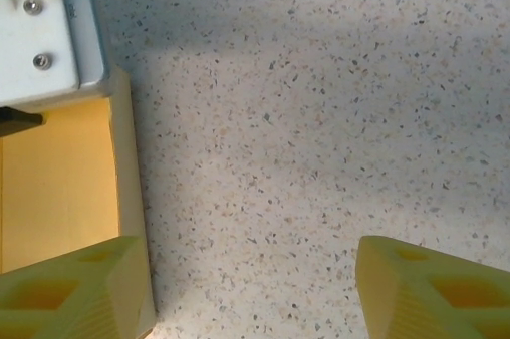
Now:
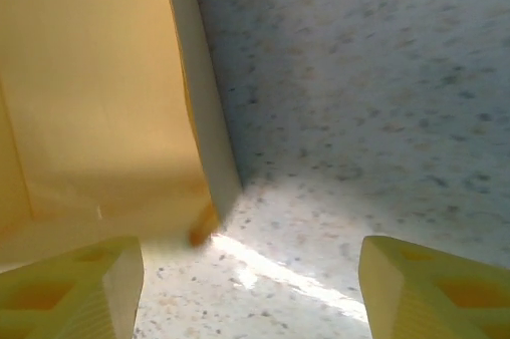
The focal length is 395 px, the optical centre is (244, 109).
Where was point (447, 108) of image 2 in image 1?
[252, 199]
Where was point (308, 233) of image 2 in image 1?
[185, 287]
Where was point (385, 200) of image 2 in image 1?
[226, 256]
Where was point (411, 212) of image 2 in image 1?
[241, 261]
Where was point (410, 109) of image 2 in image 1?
[234, 202]
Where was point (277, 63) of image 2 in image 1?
[161, 182]
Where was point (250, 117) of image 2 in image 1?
[146, 218]
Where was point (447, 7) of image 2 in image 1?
[246, 146]
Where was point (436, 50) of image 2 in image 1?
[244, 168]
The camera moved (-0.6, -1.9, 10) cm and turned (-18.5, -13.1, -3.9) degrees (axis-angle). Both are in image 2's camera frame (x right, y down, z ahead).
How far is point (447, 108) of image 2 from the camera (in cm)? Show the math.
Match in image 1: (252, 199)
Lens distortion: small
Corrected for the turn = (252, 199) rotated by (18.5, 13.1, 3.9) degrees = (342, 74)
Shift in x = 342 - 447 = -105 px
Pixels from centre = 342 - 244 = 98 px
Depth = (focal length * move right - pixels from centre * move ahead) / shift = (395 * (-0.6) - 98 * 10) / (-105) = (-237 - 980) / (-105) = -1217 / (-105) = 11.6 cm
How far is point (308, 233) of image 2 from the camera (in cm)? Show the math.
Match in image 1: (185, 287)
Lens distortion: small
Corrected for the turn = (185, 287) rotated by (18.5, 13.1, 3.9) degrees = (271, 147)
Shift in y = 147 - 233 = -86 px
Pixels from centre = 147 - 109 = 38 px
Depth = (focal length * move down - pixels from centre * move ahead) / shift = (395 * (-1.9) - 38 * 10) / (-86) = (-750.5 - 380) / (-86) = -1130.5 / (-86) = 13.1 cm
